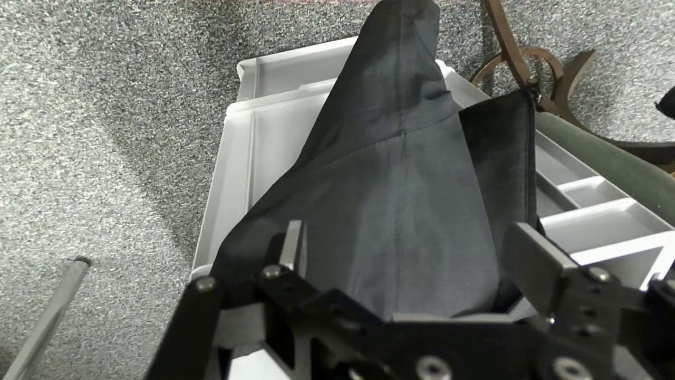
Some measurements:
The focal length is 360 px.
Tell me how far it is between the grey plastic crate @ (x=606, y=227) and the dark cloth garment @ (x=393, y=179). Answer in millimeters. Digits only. 189
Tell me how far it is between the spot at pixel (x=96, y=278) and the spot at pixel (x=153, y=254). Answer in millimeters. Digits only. 210
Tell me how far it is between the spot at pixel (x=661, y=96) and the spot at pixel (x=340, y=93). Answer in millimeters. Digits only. 1310
